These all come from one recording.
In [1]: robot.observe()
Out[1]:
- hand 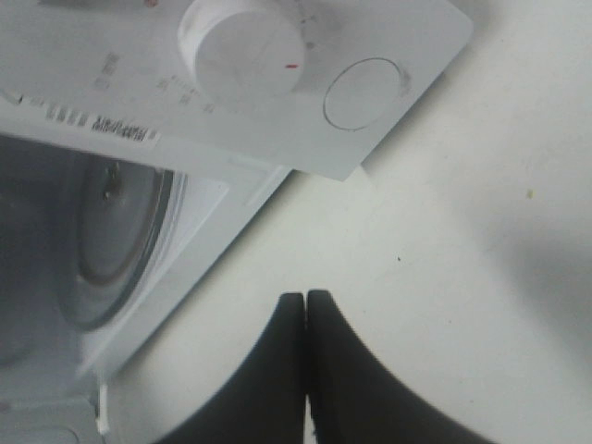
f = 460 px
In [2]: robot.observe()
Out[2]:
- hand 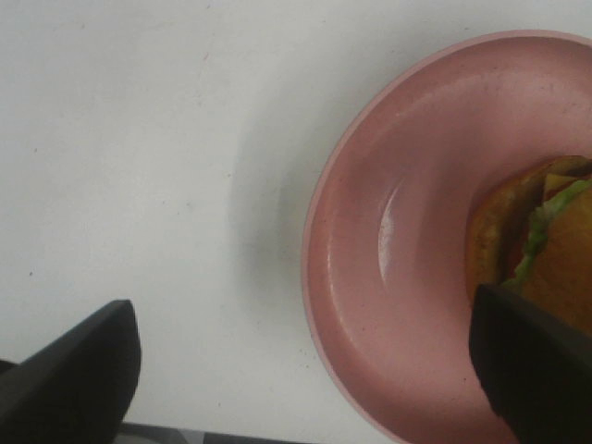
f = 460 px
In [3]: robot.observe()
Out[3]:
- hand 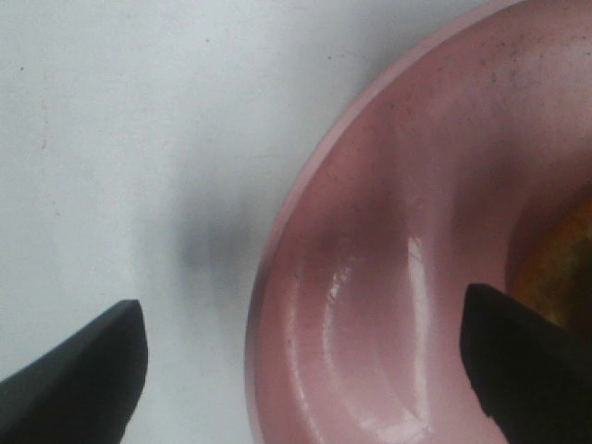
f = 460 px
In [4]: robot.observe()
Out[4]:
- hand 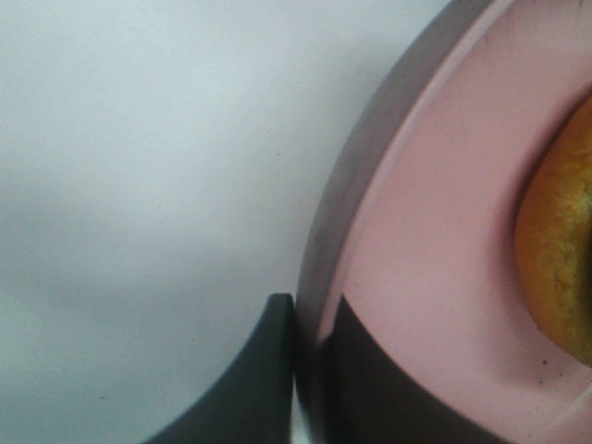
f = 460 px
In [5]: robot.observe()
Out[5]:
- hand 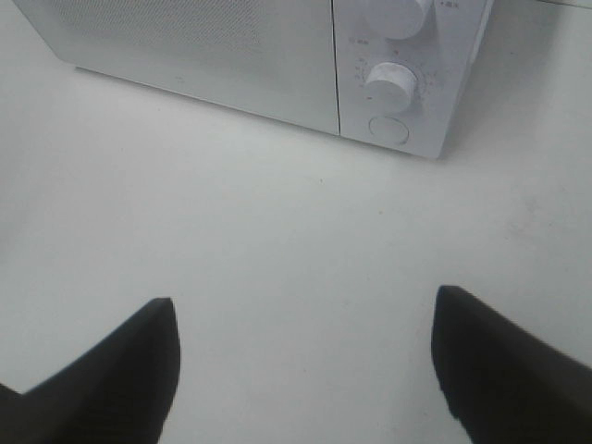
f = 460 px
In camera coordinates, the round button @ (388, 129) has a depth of 40.3 centimetres.
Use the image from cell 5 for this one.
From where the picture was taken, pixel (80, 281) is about 41.1 centimetres away.
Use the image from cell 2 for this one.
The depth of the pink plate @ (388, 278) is 24.2 centimetres.
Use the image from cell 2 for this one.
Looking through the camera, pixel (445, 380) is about 24.5 centimetres away.
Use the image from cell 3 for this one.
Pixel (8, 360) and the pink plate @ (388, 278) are 10.4 centimetres apart.
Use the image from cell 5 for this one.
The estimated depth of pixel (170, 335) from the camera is 10.7 centimetres.
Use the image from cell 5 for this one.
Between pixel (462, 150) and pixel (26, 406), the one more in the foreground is pixel (26, 406).
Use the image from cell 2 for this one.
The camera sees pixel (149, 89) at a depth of 22.6 centimetres.
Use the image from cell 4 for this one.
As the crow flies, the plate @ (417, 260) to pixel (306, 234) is 9.9 centimetres.
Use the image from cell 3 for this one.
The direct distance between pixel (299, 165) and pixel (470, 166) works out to 5.2 centimetres.
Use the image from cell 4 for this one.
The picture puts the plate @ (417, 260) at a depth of 12.3 centimetres.
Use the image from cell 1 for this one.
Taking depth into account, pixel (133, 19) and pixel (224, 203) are 9.7 centimetres apart.
